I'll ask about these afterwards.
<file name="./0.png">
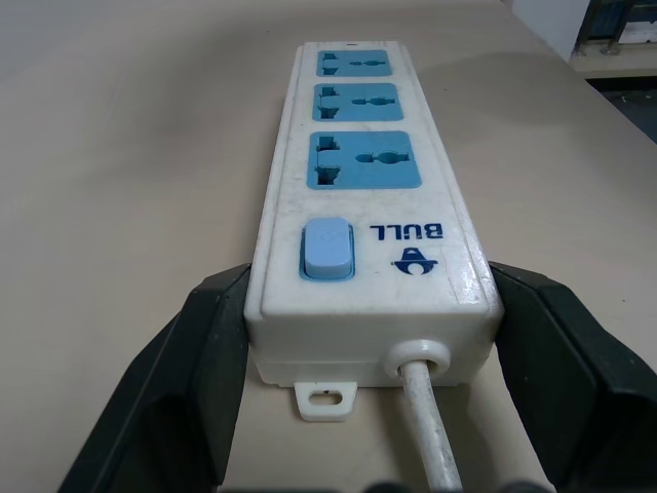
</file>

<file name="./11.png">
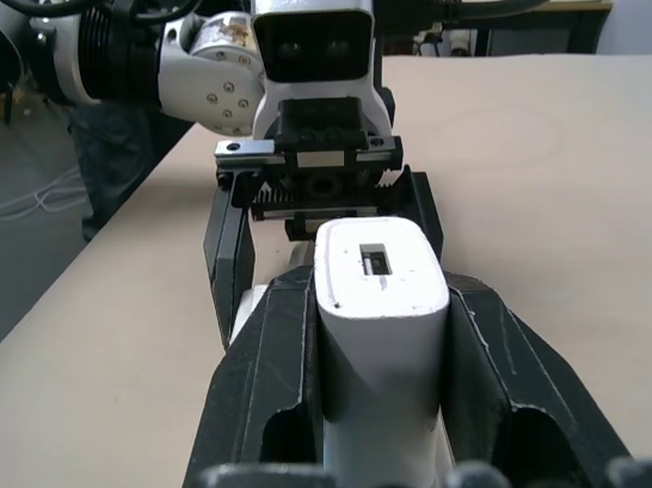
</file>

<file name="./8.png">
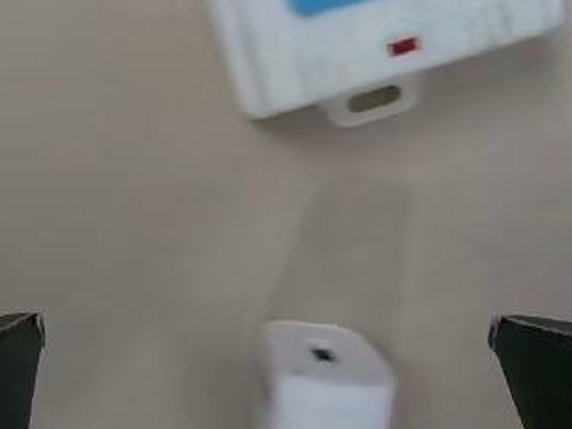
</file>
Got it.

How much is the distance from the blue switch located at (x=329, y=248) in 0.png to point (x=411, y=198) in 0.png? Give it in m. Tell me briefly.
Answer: roughly 0.031 m
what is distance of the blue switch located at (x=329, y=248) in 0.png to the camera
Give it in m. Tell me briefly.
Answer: It's roughly 0.091 m from the lens.
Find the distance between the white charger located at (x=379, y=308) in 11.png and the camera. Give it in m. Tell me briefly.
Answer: Looks like 0.074 m.
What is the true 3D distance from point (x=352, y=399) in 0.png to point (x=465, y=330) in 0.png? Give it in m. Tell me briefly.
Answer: Just about 0.033 m.
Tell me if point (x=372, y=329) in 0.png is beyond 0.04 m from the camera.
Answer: yes
